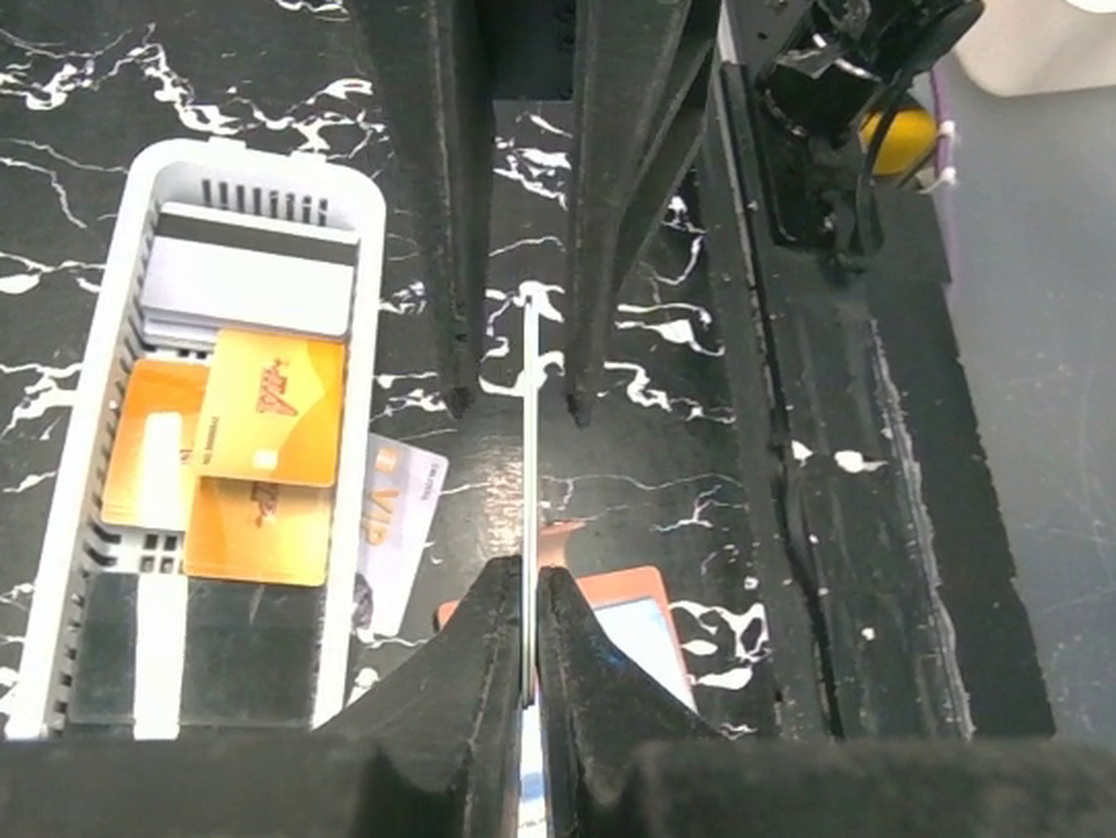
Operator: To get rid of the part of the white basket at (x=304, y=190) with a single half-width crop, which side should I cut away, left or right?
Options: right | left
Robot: left
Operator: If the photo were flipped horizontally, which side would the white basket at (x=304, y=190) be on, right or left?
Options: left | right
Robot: right
